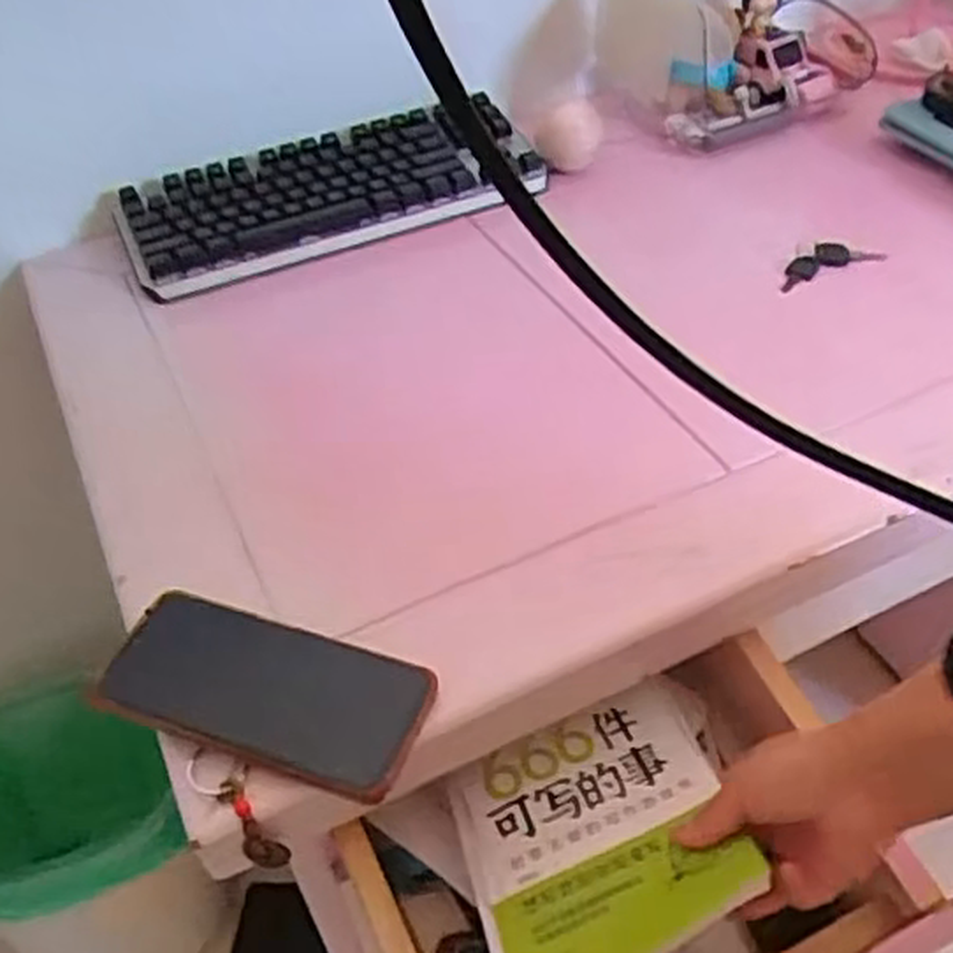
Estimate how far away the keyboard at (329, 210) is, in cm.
86.2
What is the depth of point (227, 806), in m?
0.467
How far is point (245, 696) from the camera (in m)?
0.501
